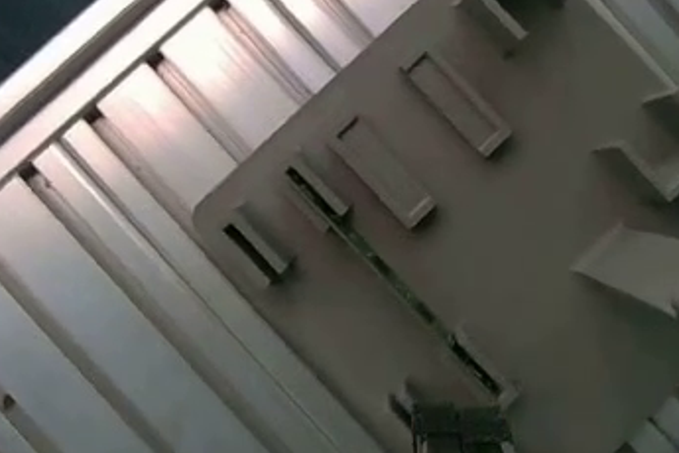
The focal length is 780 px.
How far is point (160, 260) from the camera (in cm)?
36.7
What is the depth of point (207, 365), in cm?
36.6
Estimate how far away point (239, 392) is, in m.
0.365
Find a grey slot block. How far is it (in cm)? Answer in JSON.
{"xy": [435, 286], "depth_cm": 36.3}
